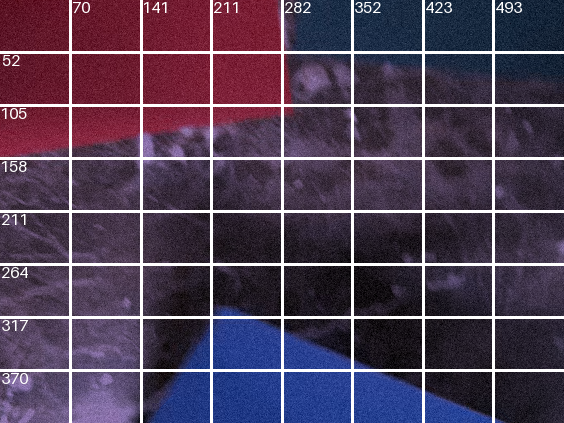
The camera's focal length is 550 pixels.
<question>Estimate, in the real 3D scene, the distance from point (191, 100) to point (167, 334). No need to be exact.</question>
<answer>92 millimeters</answer>
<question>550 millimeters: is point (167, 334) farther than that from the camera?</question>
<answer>no</answer>
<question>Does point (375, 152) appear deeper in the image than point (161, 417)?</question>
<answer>yes</answer>
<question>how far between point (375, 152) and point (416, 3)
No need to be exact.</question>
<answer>62 millimeters</answer>
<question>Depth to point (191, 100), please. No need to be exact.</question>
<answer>227 millimeters</answer>
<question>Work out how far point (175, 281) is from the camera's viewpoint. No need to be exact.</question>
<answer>230 millimeters</answer>
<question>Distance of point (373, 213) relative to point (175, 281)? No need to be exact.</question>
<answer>90 millimeters</answer>
